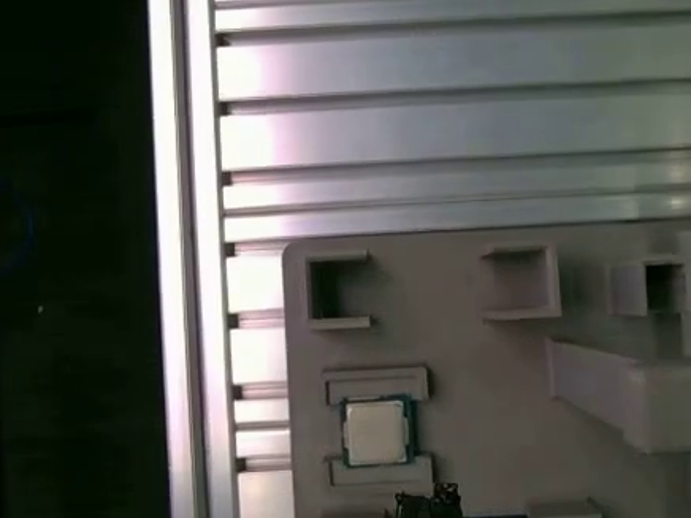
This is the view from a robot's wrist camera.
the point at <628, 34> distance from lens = 14 inches
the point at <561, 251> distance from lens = 13 inches
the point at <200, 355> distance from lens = 14 inches
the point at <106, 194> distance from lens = 50 inches
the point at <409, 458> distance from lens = 13 inches
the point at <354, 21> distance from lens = 14 inches
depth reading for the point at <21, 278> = 50 inches
